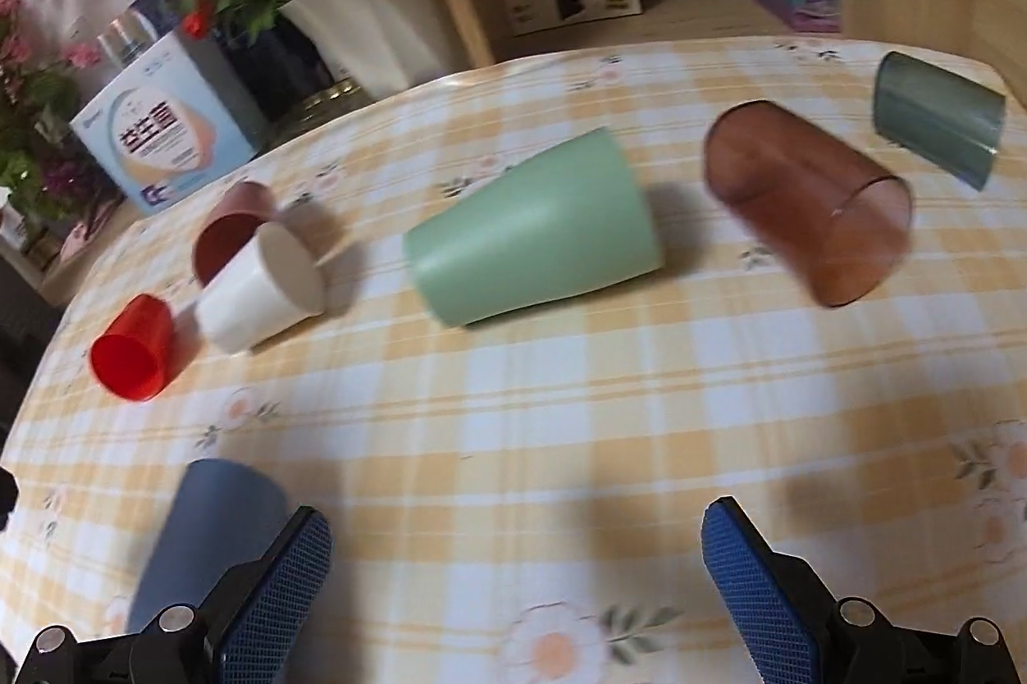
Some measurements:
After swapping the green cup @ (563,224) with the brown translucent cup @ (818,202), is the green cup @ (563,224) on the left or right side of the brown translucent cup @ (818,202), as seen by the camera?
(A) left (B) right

B

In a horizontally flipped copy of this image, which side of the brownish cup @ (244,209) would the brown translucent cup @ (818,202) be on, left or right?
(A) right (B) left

B

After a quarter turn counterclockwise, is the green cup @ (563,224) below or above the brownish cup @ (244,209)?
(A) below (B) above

B

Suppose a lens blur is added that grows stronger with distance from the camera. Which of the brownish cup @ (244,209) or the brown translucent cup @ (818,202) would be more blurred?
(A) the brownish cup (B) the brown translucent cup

A

